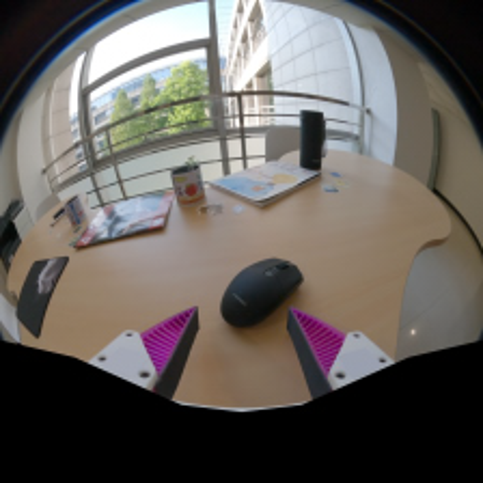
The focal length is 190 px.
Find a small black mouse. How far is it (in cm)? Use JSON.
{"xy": [259, 287], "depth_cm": 19.8}
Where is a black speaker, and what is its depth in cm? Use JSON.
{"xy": [313, 123], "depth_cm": 49.0}
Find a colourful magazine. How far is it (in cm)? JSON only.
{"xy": [147, 212], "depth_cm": 41.6}
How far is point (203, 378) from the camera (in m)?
0.149
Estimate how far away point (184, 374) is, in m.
0.152
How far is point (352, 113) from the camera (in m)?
1.441
